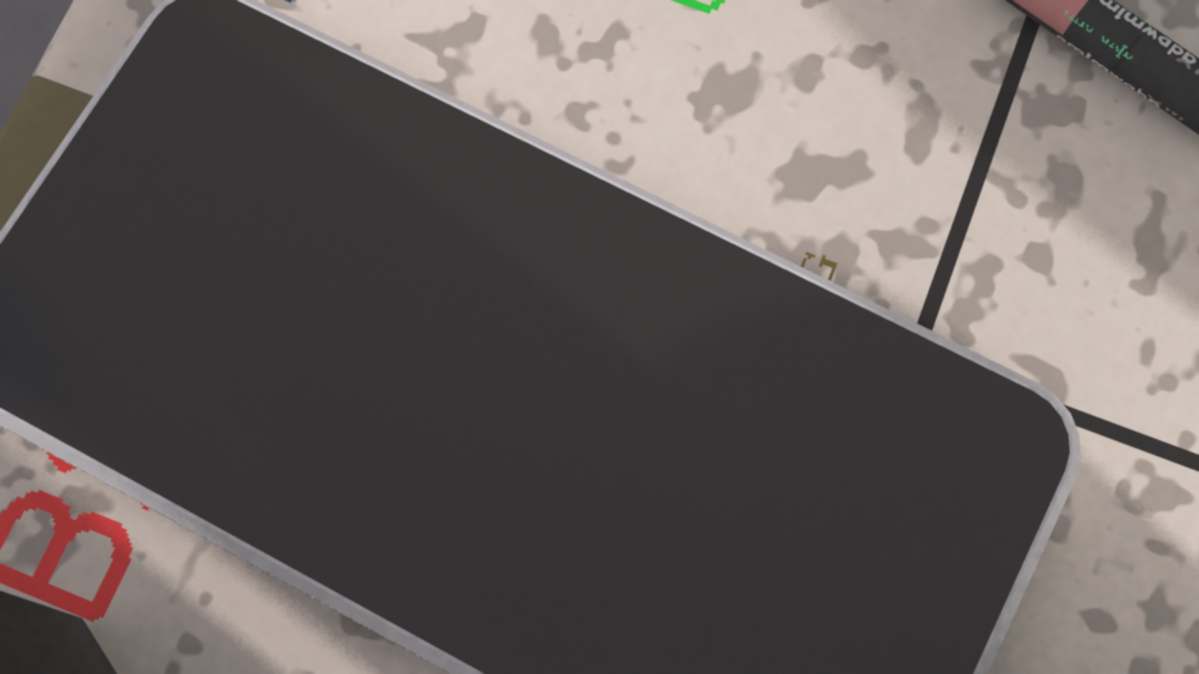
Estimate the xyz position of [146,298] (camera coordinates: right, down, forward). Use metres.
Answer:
(-0.064, -0.006, 0.217)

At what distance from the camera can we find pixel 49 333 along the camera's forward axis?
0.707 feet

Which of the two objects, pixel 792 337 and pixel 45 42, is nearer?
pixel 792 337

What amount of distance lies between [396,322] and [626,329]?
3.2 centimetres

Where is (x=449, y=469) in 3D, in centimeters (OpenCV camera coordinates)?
(-2.1, 1.8, 21.0)

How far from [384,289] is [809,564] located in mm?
71

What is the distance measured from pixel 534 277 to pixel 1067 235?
0.262ft

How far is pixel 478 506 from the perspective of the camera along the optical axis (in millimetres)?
208

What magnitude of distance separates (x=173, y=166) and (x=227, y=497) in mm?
50

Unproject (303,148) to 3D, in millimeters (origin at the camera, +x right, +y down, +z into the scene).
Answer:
(-43, -28, 224)

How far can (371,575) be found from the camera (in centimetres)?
20.5

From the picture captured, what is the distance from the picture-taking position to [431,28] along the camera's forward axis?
238mm

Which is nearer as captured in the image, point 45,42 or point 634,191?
point 634,191

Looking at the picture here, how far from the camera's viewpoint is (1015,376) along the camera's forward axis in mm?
214

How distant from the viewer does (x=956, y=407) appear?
21.2cm

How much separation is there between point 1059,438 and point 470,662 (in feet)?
0.282

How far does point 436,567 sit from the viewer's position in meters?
0.206

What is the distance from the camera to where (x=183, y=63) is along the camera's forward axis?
0.228 metres

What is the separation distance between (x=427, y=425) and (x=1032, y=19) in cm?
11.2

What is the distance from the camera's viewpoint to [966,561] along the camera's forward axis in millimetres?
205
